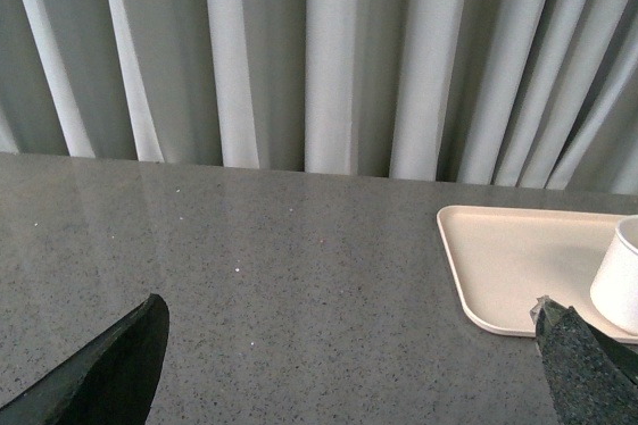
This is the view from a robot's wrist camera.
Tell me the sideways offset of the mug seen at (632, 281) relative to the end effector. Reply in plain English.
The left/right displacement of the mug seen at (632, 281) relative to the tool tip is 11.2in to the right.
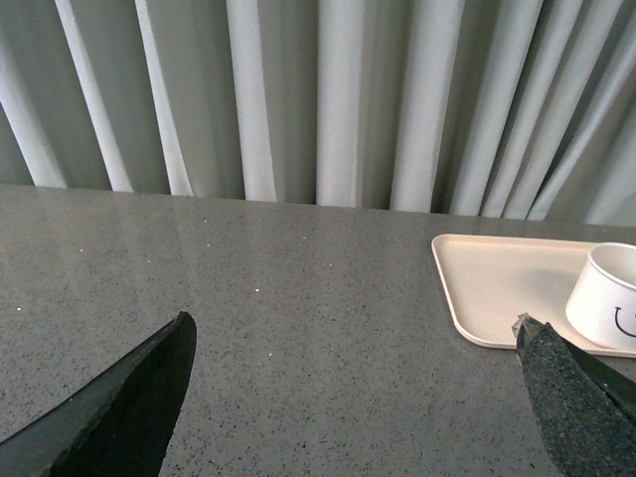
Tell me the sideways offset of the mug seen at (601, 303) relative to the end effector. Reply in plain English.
The left/right displacement of the mug seen at (601, 303) relative to the tool tip is 11.3in to the right.
